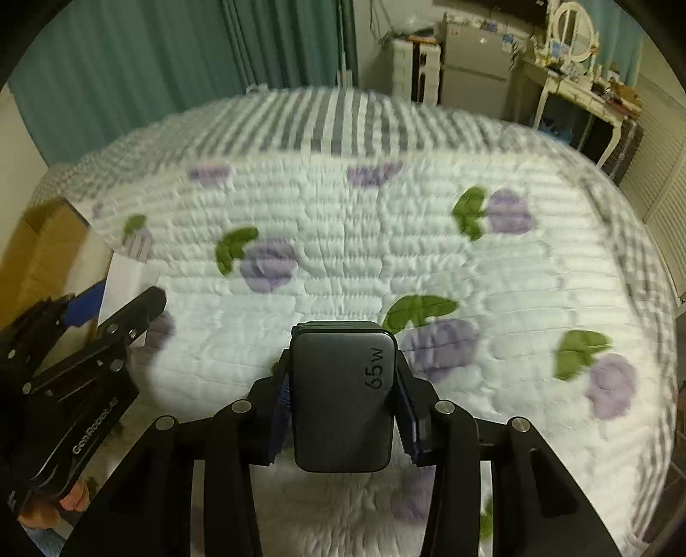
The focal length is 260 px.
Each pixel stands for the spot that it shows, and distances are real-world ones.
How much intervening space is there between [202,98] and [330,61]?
0.920 meters

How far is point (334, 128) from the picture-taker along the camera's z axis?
0.735 feet

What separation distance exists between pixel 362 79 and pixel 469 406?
2.029 metres

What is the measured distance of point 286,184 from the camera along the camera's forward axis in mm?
191

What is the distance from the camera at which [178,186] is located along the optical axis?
19.3cm

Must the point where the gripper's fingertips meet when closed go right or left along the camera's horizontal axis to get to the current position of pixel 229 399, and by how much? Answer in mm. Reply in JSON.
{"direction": "left", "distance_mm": 76}

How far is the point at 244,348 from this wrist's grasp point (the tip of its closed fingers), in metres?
0.083

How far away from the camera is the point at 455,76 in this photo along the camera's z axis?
1005 millimetres

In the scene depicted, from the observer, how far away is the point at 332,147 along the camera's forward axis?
20.7 centimetres

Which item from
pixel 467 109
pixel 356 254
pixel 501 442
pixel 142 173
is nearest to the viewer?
pixel 501 442

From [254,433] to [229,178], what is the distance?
19.4cm

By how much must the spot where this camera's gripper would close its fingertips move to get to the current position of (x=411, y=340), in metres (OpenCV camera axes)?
(0.041, -0.004, 0.027)

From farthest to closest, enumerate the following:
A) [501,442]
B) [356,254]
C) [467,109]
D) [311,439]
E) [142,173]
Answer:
[467,109] → [142,173] → [356,254] → [311,439] → [501,442]

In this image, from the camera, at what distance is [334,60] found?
1.355 metres

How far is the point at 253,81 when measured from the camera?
58.60 inches

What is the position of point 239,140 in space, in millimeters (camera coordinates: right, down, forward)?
(-105, -148, 222)

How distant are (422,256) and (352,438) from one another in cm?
13.2

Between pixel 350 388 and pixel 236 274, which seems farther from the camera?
pixel 236 274

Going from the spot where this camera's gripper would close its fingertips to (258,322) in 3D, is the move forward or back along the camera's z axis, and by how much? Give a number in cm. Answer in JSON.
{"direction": "forward", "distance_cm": 5.4}

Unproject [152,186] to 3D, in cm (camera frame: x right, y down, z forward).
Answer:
(-19.3, -10.3, 20.2)

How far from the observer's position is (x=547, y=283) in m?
0.132

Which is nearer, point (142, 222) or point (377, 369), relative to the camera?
point (377, 369)

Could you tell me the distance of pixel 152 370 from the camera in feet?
0.515

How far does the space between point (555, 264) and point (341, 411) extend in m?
0.164

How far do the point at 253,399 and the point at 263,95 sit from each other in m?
0.382

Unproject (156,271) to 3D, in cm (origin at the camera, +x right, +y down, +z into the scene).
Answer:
(-16.8, -1.5, 19.6)
